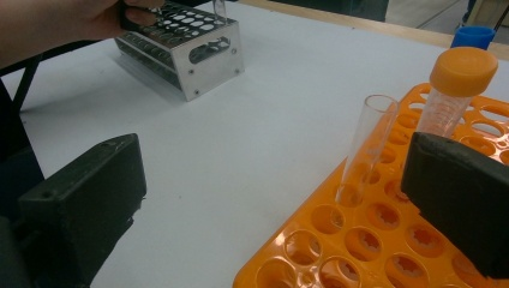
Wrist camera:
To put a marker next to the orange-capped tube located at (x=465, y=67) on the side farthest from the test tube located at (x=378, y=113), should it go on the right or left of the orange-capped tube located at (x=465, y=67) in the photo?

right

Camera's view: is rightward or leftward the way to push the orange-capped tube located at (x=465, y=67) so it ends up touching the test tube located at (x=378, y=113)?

leftward

